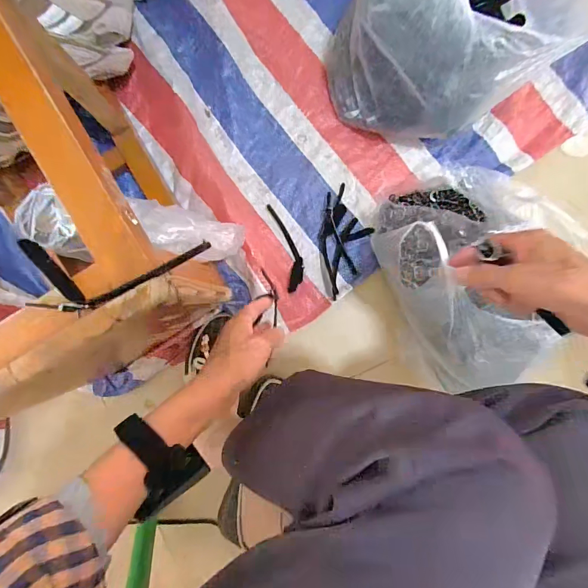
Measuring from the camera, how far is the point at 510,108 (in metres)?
0.584

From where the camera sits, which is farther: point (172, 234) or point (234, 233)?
point (234, 233)

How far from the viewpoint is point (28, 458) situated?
1.895ft

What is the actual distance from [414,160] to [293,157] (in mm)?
195

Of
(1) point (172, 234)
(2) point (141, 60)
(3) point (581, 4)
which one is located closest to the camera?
(1) point (172, 234)

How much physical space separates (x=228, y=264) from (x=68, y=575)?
1.376ft

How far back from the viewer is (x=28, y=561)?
207 mm

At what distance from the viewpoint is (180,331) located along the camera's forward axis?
0.559 m

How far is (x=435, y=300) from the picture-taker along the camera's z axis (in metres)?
0.502

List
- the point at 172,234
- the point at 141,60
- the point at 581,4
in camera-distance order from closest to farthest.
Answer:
the point at 172,234
the point at 581,4
the point at 141,60

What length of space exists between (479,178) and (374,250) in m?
0.172

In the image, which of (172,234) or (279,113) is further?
(279,113)

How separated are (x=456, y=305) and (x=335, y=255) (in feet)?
0.641

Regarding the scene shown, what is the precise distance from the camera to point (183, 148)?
1.834 feet

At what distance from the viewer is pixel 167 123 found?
1.866ft

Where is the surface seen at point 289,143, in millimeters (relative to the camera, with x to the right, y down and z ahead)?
(-7, -238, 587)

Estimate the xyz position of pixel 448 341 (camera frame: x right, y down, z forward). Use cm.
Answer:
(21.0, 6.4, 50.4)

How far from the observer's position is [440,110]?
19.24 inches

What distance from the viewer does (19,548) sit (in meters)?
0.216

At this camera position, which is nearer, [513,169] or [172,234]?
[172,234]

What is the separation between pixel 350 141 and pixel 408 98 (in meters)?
0.116

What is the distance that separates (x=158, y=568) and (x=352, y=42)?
2.733ft

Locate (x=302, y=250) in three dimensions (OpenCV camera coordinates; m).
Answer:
(0.013, -0.068, 0.584)
